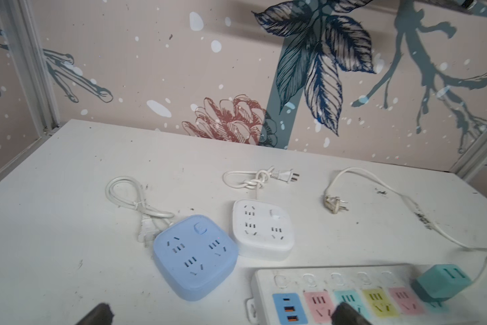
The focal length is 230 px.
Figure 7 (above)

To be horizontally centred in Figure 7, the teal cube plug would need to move left.
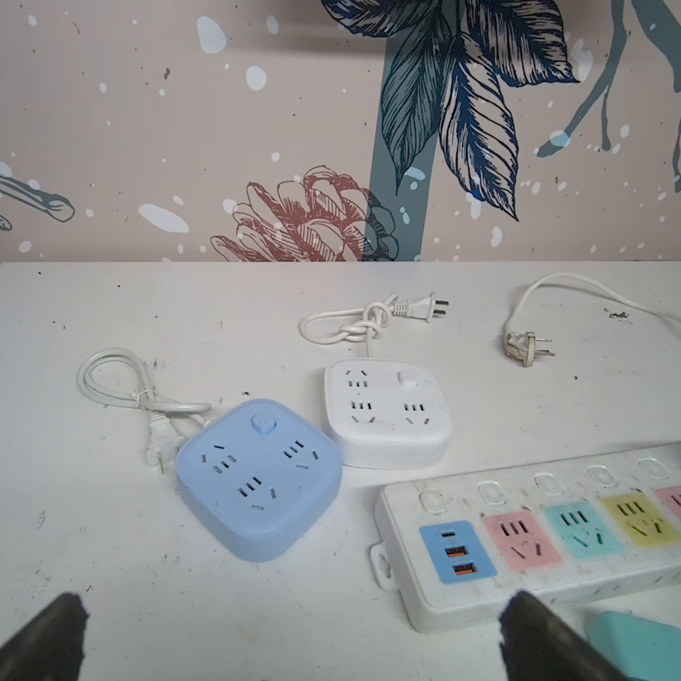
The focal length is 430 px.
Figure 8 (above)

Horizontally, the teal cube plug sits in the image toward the right.
